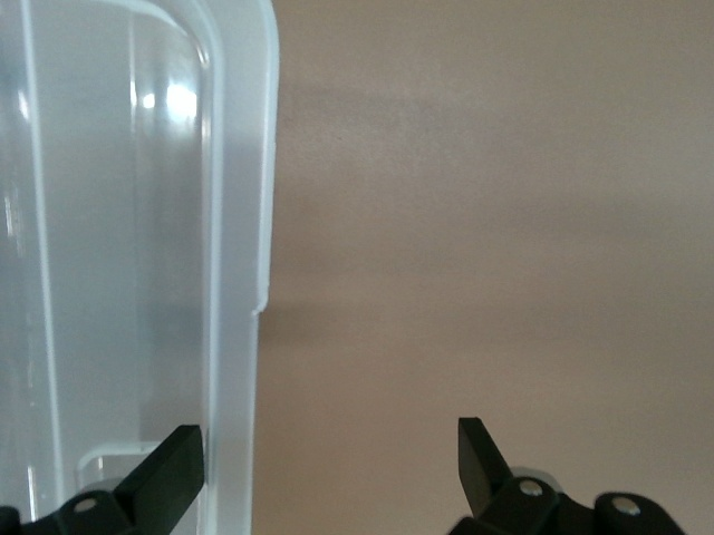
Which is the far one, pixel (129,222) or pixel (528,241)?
pixel (528,241)
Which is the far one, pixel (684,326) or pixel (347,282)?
pixel (684,326)
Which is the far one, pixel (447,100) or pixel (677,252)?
pixel (677,252)
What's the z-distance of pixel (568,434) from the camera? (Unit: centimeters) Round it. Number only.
39
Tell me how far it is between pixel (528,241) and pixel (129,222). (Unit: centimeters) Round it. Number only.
28
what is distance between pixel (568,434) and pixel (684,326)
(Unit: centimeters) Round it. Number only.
14
